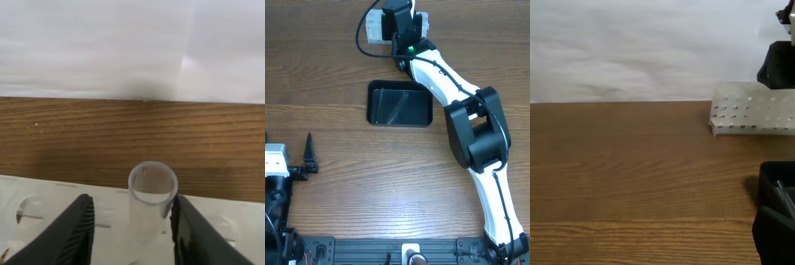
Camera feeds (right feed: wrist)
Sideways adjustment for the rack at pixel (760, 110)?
9.0 in right
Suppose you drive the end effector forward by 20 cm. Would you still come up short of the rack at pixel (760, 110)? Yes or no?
yes
